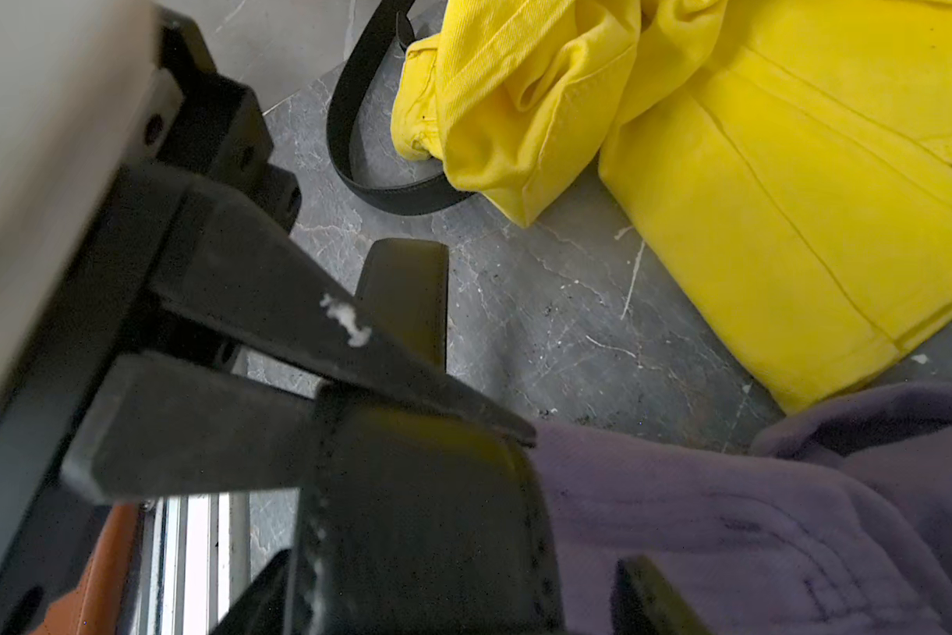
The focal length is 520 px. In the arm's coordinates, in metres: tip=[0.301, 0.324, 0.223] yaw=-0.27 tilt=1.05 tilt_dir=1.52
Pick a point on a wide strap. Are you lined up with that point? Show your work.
Wide strap: pixel (428, 195)
Where the gripper would land, going straight down: (617, 604)
Gap right in the picture ~ -0.106 m
Gap up in the picture ~ 0.259 m
Picture right, in the arm's axes = (cos(yaw), sin(yaw)) = (cos(-0.27), sin(-0.27)) = (0.964, -0.267)
Picture up, in the arm's axes = (-sin(yaw), cos(yaw)) = (0.267, 0.964)
Move = gap right * picture right + gap up * picture up = -0.106 * (0.964, -0.267) + 0.259 * (0.267, 0.964) = (-0.033, 0.278) m
Target = tip + move = (0.301, 0.324) + (-0.033, 0.278) = (0.268, 0.602) m
Length of the move = sqrt((-0.033)**2 + 0.278**2) = 0.280 m
Lined up (within 0.02 m)? 0.280 >= 0.02, so no
